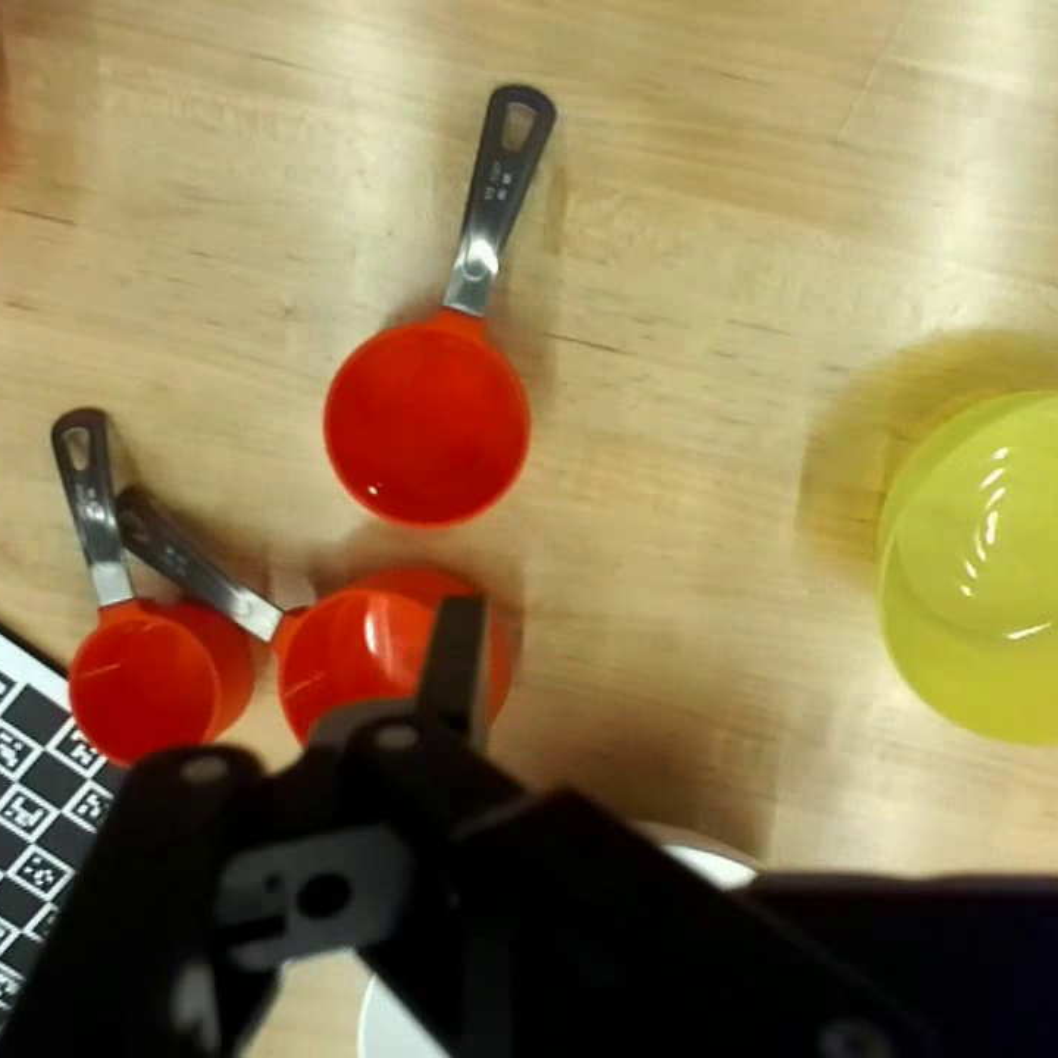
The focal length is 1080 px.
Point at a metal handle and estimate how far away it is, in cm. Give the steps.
Location: (509, 163)
Opposite edges: (473, 314), (527, 87)
Size in pixels = √((527 - 473)² + (314 - 87)²) = 233 px
Physical size ≈ 7.0 cm
Depth = focal length · physical size / size in pixels = 1080 · 7.0 / 233 = 32.4 cm
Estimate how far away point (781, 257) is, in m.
0.347
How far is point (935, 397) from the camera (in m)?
0.363
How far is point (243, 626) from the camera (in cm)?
37.8
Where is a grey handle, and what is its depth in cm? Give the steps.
Location: (156, 538)
Opposite edges: (119, 505), (272, 638)
Size in pixels = √((272 - 119)² + (638 - 505)²) = 203 px
Physical size ≈ 6.9 cm
Depth = focal length · physical size / size in pixels = 1080 · 6.9 / 203 = 36.7 cm
